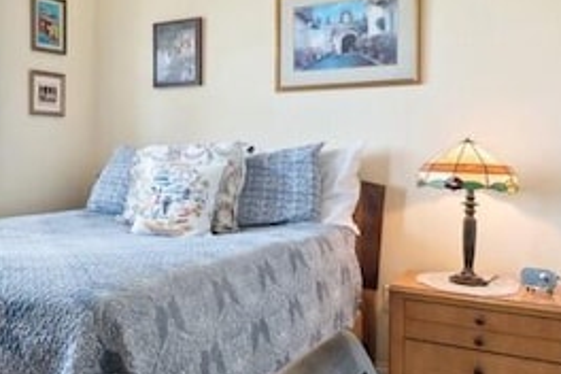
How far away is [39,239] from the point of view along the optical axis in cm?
211

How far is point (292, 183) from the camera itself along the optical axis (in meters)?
2.77

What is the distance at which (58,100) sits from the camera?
133 inches

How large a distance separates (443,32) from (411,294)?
1.19 m

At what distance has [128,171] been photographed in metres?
3.03

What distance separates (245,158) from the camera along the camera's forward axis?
111 inches

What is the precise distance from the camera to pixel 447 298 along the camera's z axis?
2.52m

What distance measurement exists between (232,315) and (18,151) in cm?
194

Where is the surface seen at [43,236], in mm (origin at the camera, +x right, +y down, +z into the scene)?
(-888, 192, 2168)

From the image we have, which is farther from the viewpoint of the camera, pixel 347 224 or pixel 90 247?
pixel 347 224

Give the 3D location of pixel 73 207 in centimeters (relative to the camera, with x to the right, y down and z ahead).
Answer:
(-127, 13, 357)

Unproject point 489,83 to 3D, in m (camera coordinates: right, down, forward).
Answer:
(0.86, -0.45, 2.90)

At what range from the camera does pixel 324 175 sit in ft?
9.58

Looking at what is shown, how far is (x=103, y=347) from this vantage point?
127cm

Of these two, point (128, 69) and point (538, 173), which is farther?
point (128, 69)

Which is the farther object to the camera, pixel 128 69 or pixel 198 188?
pixel 128 69

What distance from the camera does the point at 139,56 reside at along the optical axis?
355 cm

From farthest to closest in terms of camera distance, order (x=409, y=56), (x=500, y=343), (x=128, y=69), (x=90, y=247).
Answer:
(x=128, y=69) → (x=409, y=56) → (x=500, y=343) → (x=90, y=247)

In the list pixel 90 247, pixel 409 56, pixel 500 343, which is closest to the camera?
pixel 90 247

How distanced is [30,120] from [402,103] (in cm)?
194

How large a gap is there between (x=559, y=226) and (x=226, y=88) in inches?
64.5

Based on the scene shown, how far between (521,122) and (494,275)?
655 mm

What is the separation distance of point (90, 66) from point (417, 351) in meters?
2.43
